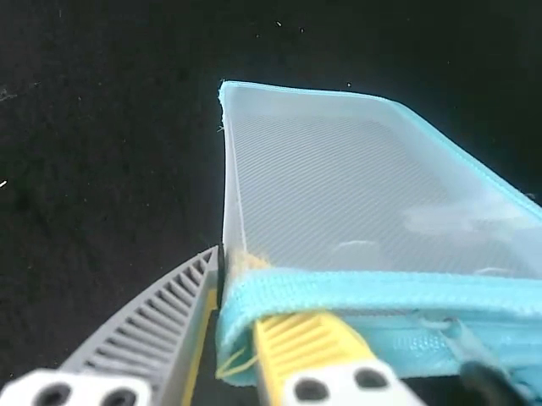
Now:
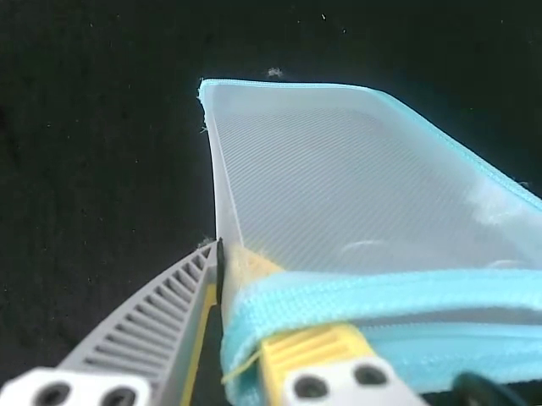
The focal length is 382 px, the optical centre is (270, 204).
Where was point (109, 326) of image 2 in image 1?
on the gripper
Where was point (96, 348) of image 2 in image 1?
on the gripper
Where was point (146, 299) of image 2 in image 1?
on the gripper
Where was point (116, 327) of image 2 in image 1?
on the gripper
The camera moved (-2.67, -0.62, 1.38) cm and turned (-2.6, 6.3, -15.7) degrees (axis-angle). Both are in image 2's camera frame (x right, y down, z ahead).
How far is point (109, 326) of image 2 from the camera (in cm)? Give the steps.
Same point in image 1: it moves with the camera, so can't triangulate
Estimated depth ≈ 8.8 cm
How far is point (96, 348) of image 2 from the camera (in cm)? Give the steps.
Same point in image 1: it moves with the camera, so can't triangulate
Estimated depth ≈ 8.2 cm
